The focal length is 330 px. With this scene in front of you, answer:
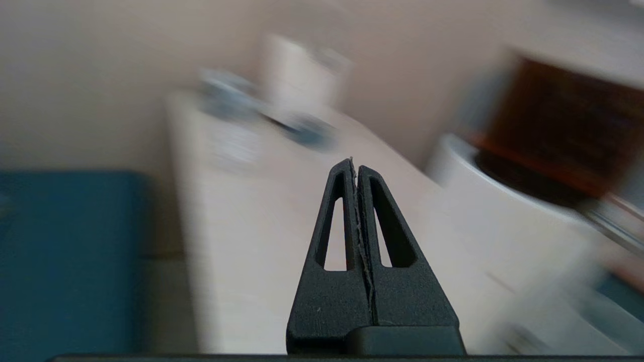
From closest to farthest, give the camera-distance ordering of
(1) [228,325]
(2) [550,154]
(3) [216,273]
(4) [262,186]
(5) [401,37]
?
(2) [550,154] < (1) [228,325] < (3) [216,273] < (4) [262,186] < (5) [401,37]

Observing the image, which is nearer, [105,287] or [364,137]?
[105,287]

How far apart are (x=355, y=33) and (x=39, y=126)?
1.137 m

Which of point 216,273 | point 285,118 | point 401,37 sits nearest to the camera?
point 216,273

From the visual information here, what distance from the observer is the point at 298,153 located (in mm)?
943

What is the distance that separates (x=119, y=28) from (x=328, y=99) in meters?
0.694

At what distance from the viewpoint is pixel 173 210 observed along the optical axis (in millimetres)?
1501

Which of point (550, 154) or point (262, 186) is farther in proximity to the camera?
point (262, 186)

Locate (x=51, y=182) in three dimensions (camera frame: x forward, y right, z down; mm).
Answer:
(1104, -923, -1)

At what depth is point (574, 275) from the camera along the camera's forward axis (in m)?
0.384

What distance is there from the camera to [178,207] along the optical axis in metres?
1.504

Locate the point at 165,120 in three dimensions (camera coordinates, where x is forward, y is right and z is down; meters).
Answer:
(1.247, -0.599, -0.239)

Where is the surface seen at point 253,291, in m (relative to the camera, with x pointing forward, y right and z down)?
(0.475, -0.100, 0.159)

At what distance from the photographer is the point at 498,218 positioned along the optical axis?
383mm

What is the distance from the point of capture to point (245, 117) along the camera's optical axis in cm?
108.1

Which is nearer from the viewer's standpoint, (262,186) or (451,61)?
(262,186)

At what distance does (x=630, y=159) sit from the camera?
0.336 meters

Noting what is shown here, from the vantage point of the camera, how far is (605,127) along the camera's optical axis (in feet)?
1.094

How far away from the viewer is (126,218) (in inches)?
40.49

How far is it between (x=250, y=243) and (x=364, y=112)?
1015 millimetres

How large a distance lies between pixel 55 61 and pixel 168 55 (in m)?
0.325

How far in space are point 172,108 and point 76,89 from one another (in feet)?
0.962

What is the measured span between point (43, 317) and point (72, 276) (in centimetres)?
12.0
